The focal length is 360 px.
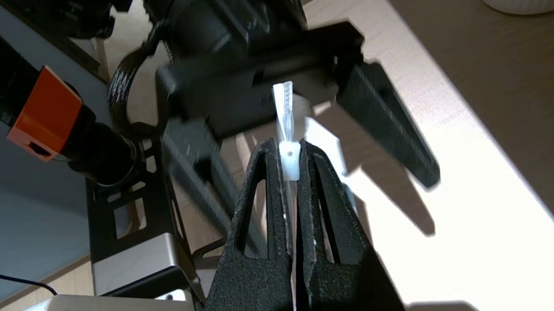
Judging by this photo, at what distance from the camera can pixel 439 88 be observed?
32.1 centimetres

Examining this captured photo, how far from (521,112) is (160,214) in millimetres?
478

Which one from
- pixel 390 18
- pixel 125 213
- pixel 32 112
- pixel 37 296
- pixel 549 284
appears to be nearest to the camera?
pixel 549 284

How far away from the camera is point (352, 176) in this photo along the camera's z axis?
12.38 inches

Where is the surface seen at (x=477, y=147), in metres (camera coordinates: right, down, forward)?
(0.156, -0.006, 0.289)

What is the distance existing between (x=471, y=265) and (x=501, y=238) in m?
0.029

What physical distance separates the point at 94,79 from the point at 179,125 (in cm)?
188.9

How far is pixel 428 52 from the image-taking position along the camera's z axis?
0.340 m

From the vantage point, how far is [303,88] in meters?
0.198

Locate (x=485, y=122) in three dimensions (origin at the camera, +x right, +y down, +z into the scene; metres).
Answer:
(0.165, -0.026, 0.295)

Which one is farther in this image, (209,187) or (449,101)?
(449,101)

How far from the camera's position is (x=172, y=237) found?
0.530 metres

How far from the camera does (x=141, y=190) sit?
23.26 inches

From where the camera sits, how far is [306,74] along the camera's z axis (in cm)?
18.9

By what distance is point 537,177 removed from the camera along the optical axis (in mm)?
265

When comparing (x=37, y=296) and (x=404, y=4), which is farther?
(x=37, y=296)

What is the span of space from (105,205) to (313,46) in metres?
0.550

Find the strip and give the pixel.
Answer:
(284, 106)
